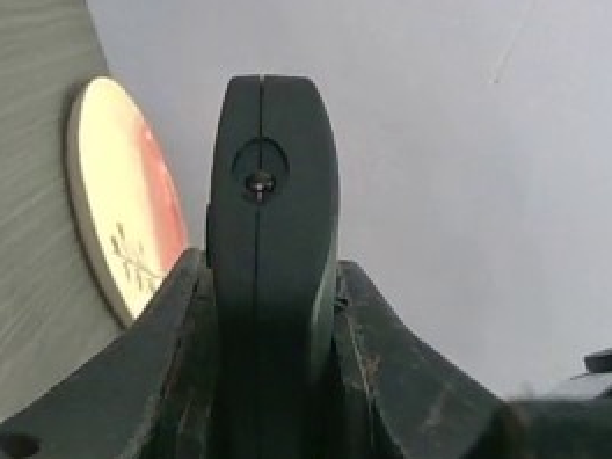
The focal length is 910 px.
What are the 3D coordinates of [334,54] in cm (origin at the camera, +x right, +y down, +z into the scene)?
(2.5, -15.0, 77.0)

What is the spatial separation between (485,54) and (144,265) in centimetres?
33.4

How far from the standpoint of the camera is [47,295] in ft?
1.704

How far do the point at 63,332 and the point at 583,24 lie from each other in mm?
493

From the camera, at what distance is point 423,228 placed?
0.807 meters

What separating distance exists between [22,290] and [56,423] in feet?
1.422

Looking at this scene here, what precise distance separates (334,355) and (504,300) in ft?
2.430

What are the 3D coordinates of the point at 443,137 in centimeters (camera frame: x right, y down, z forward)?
(11.9, -8.0, 78.5)

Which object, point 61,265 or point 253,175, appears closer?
point 253,175

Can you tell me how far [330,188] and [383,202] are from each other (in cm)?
70.9

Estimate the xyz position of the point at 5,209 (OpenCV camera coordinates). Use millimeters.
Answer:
(-165, -11, 496)

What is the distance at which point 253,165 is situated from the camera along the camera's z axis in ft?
0.322

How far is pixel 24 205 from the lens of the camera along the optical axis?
522 millimetres

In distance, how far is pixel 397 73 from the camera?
77.2 centimetres

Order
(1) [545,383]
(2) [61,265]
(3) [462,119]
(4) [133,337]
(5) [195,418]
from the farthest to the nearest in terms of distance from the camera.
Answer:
(1) [545,383] → (3) [462,119] → (2) [61,265] → (4) [133,337] → (5) [195,418]

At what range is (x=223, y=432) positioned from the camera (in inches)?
4.07

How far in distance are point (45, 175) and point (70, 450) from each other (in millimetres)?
514

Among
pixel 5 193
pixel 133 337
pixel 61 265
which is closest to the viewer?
pixel 133 337

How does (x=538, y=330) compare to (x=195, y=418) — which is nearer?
(x=195, y=418)

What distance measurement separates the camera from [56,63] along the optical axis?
63.0 cm

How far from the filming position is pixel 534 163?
2.584 feet

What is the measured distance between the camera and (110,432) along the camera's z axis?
0.077 m

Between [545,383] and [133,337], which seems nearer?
[133,337]
